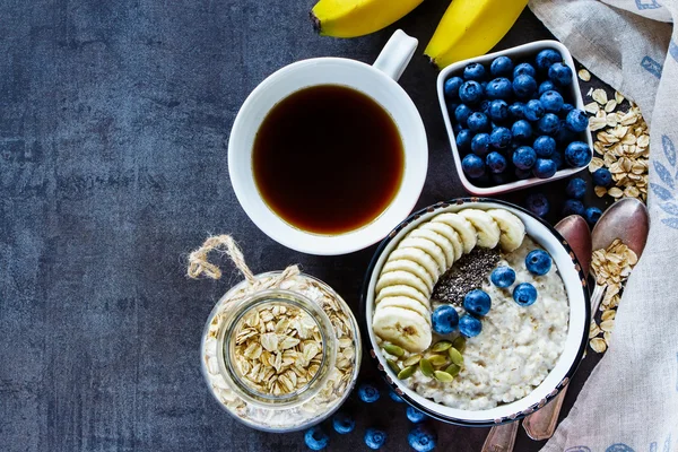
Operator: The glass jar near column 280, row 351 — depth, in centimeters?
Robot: Close to 58.3 centimeters.
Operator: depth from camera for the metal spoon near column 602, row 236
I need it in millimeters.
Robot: Around 651 millimeters.
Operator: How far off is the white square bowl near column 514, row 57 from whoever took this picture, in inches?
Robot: Roughly 24.9 inches.
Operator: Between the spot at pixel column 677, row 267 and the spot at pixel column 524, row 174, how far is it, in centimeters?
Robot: I get 10.9 centimeters.
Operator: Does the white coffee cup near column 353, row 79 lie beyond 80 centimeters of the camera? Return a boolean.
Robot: False
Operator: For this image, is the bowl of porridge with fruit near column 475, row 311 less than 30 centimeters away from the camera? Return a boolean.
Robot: False
